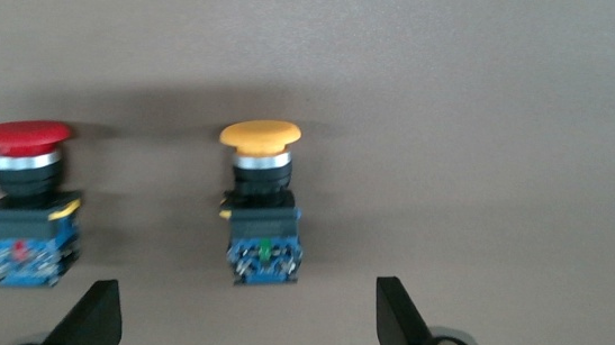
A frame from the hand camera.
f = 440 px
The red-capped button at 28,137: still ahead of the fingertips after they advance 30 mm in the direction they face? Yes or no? Yes.
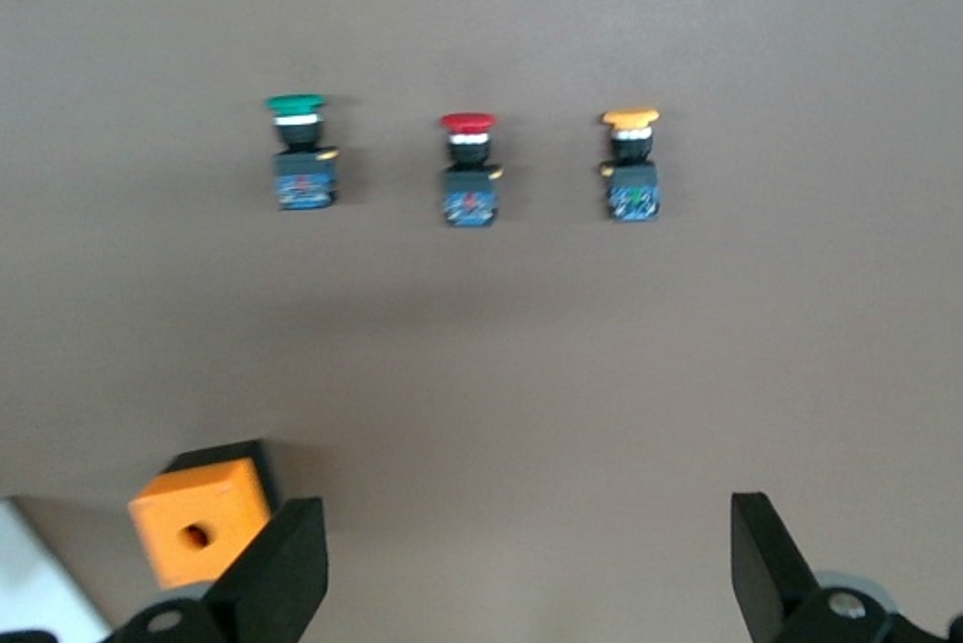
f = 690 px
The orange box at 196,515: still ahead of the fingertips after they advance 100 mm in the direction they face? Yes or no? Yes.
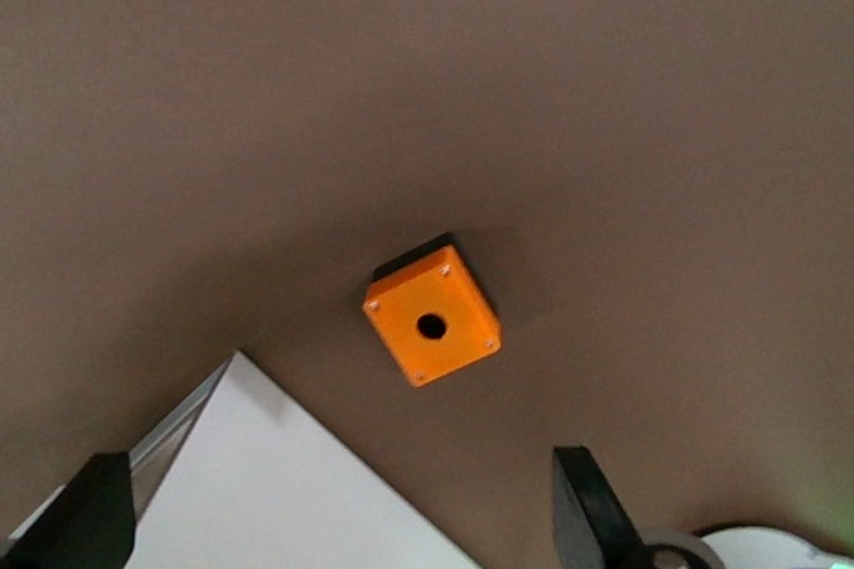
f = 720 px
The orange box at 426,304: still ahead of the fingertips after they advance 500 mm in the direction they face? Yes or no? No.
